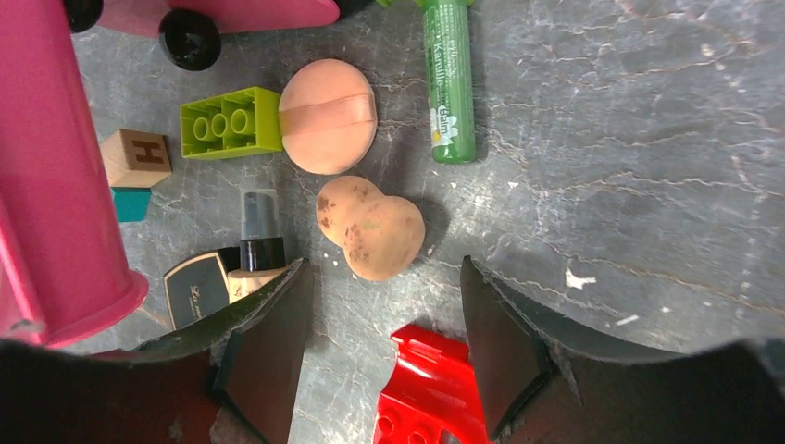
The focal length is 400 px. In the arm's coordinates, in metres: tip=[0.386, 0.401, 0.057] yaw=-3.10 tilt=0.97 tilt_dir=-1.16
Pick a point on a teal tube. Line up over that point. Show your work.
Teal tube: pixel (448, 55)
Spot straight below the gripper: (415, 261)
Error right in the picture ≈ 0.017 m
Error up in the picture ≈ 0.084 m
Picture right, in the arm's axes = (cos(yaw), sin(yaw)) = (cos(-3.10), sin(-3.10)) = (-0.999, -0.042)
Picture up, in the arm's axes = (-sin(yaw), cos(yaw)) = (0.042, -0.999)
Move = error right · picture right + error up · picture up = 0.017 · (-0.999, -0.042) + 0.084 · (0.042, -0.999) = (-0.013, -0.085) m
Target = tip + move = (0.386, 0.401) + (-0.013, -0.085) = (0.373, 0.316) m
Distance to move = √((-0.013)² + (-0.085)²) = 0.086 m
Lined up already (within 0.02 m)? 0.086 ≥ 0.02, so no
